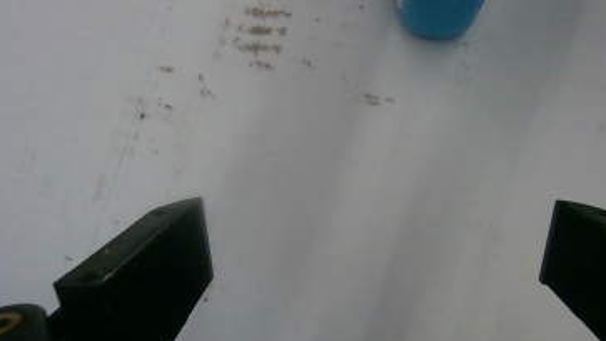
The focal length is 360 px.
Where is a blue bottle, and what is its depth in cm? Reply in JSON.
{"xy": [436, 19], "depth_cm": 18.7}
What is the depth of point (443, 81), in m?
0.20
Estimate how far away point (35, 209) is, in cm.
21.6
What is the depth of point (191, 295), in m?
0.09
